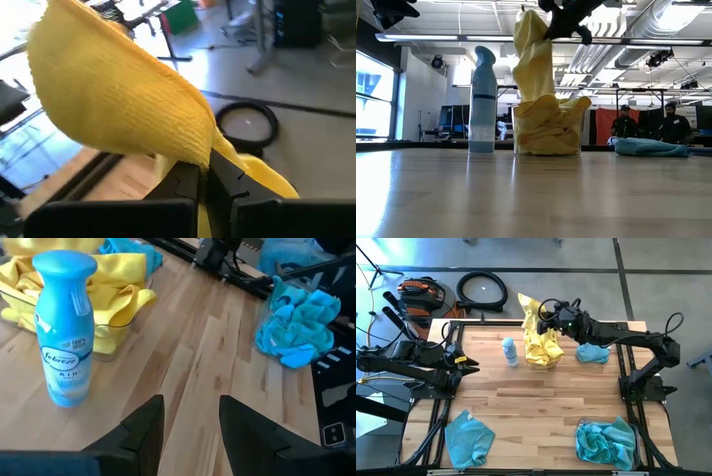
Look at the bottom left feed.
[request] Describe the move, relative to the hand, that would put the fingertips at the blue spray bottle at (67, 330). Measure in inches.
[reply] Left by 4.4 inches / up by 0.6 inches / forward by 4.7 inches.
